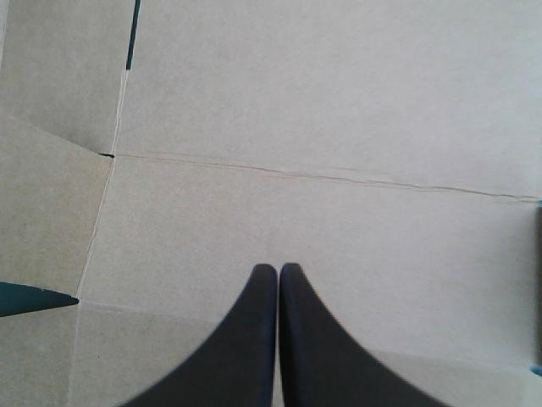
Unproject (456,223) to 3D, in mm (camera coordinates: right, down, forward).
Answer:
(116, 25, 263)

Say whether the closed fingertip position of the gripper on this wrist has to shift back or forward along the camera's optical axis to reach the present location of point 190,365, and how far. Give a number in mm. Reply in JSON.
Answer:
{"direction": "back", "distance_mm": 51}

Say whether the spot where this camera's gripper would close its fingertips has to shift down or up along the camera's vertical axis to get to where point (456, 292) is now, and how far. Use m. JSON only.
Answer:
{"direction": "down", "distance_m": 0.035}

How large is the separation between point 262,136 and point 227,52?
64 millimetres

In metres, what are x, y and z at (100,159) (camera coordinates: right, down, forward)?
(-0.117, -0.016, 0.289)

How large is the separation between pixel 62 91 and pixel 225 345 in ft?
0.923

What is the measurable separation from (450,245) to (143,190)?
0.203 metres

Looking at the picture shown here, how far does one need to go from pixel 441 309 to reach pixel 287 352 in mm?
209

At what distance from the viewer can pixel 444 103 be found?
26.7 centimetres

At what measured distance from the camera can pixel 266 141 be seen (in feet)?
0.923

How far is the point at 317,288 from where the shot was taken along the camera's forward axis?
10.56 inches

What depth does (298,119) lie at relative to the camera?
11.00 inches

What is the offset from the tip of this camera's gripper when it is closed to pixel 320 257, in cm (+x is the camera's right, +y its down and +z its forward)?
(3.1, 1.5, 14.8)

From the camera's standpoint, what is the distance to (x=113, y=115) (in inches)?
11.64

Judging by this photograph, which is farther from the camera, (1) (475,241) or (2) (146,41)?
(2) (146,41)

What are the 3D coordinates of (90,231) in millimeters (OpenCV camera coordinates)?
(-121, 32, 284)

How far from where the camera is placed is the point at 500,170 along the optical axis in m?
0.261

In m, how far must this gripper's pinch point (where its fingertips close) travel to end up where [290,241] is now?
0.151

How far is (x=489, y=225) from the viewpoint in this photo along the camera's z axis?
0.853ft

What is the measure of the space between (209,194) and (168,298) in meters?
0.073

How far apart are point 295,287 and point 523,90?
0.234 metres

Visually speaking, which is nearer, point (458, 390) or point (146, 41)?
point (458, 390)

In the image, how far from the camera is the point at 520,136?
0.260m

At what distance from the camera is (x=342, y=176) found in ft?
0.893
